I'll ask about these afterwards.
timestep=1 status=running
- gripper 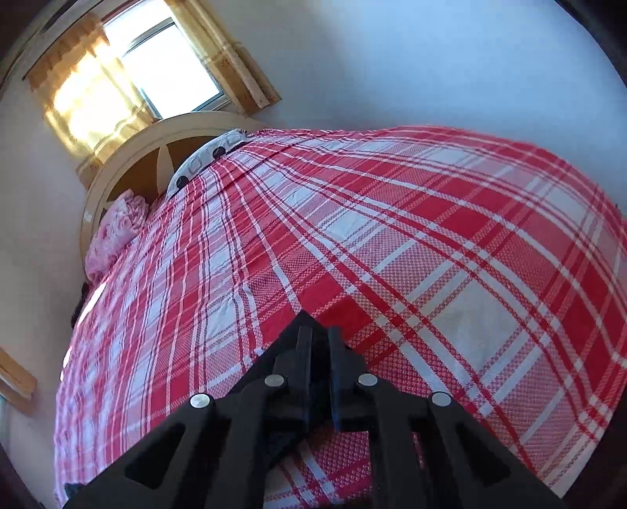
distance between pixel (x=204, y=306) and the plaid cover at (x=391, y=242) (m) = 0.24
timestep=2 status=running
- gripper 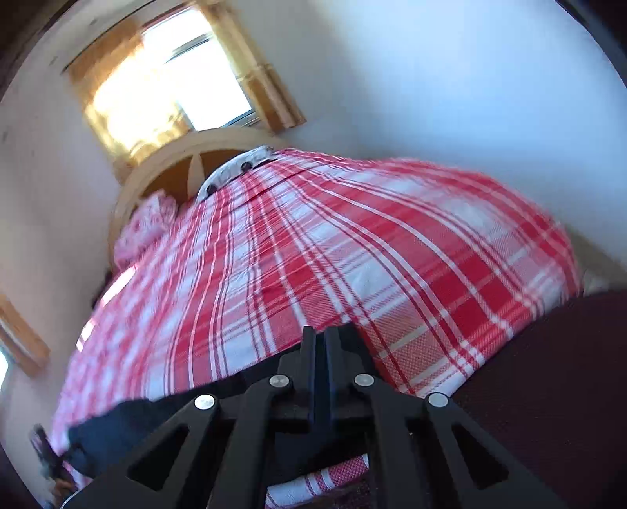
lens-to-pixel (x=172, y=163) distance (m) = 1.51
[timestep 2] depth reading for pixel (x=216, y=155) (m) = 1.63
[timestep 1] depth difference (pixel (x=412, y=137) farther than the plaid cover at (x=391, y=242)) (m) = 0.16
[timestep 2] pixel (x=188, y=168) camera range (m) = 1.58
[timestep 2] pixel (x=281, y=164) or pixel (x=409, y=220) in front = pixel (x=409, y=220)
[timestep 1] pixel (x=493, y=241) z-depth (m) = 0.14
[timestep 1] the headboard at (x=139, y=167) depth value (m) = 1.25
